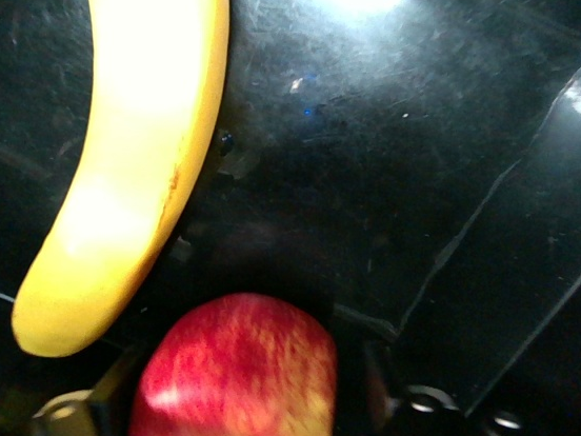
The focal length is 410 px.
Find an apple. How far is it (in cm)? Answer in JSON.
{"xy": [238, 376], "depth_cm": 11.9}
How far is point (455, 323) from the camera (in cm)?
16.7
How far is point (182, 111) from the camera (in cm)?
11.3
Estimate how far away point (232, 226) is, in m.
0.161
